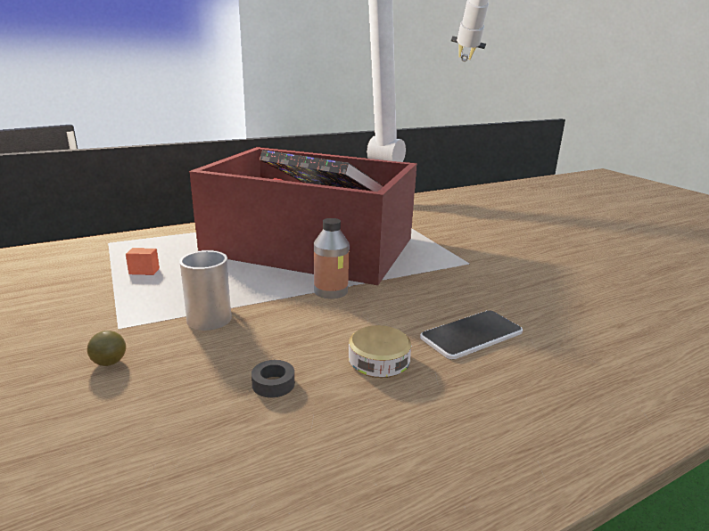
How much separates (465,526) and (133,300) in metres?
0.631

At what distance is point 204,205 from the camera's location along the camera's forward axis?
0.989 m

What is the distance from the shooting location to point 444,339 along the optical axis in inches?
29.71

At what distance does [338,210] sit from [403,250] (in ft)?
0.784

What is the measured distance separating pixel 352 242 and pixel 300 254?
10.8 cm

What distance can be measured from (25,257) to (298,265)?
53.8 centimetres

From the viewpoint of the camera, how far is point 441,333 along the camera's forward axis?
77.1cm

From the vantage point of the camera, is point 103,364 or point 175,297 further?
point 175,297

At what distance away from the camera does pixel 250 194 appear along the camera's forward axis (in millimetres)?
947

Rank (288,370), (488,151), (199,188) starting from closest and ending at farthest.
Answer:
(288,370) → (199,188) → (488,151)

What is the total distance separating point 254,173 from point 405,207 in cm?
37.0

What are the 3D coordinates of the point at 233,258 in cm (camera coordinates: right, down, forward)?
(-23.9, -1.3, 101.5)

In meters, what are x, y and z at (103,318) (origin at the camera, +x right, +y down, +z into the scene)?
(-0.389, 0.082, 0.799)

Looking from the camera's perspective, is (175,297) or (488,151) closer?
(175,297)

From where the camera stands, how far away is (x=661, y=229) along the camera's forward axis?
1.268 m

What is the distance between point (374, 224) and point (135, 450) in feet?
1.669

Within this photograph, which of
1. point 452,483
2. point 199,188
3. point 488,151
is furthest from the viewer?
point 488,151

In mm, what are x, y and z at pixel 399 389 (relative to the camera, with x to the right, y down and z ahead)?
(58, 159, 657)

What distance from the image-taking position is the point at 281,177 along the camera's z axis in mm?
1191

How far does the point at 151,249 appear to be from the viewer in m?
0.945

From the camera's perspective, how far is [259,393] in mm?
637

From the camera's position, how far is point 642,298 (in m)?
0.915

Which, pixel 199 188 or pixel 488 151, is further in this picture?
pixel 488 151
